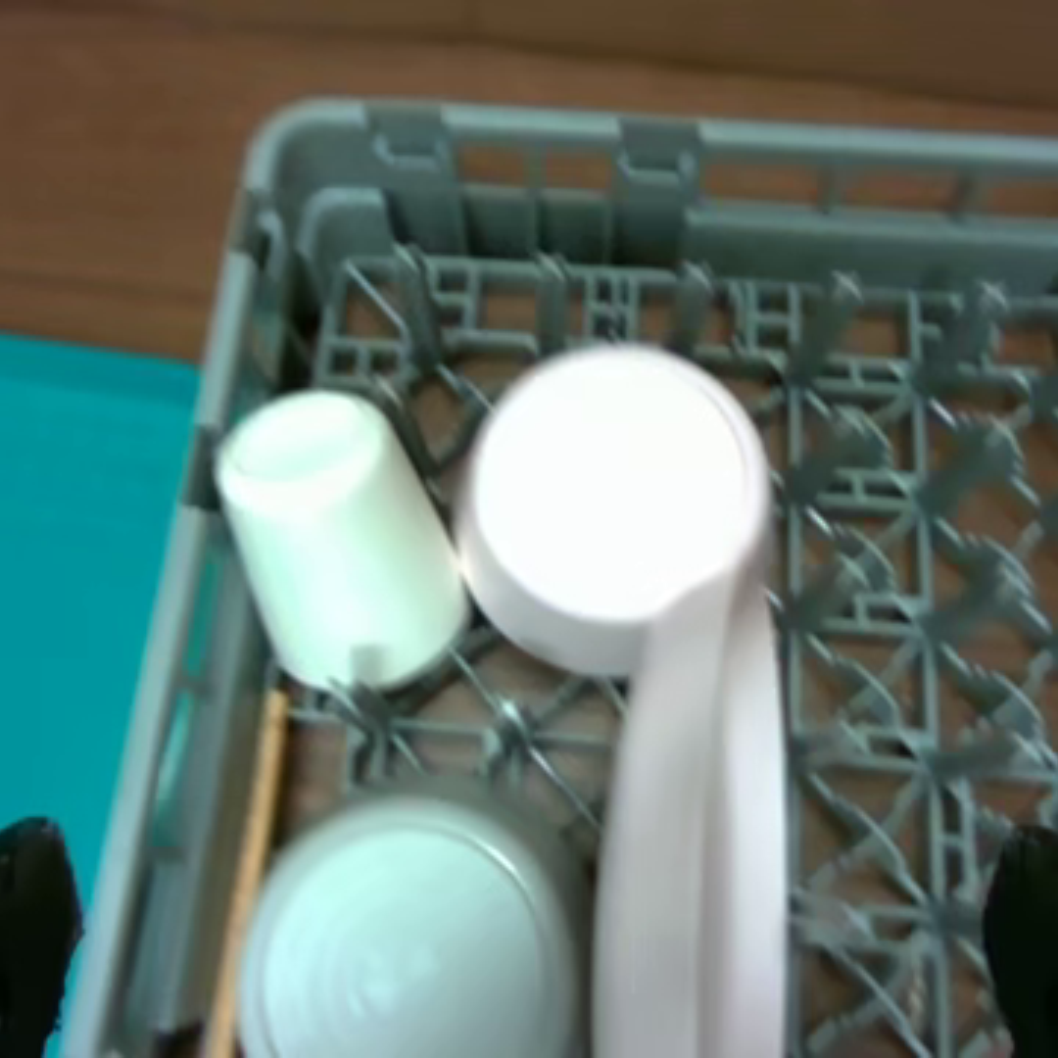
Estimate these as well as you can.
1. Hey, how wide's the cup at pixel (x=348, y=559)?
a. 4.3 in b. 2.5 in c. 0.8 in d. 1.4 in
b.
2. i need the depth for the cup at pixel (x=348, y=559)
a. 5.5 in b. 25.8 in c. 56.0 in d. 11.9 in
d.
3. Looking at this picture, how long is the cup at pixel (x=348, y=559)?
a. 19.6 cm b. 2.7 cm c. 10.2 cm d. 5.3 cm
c.
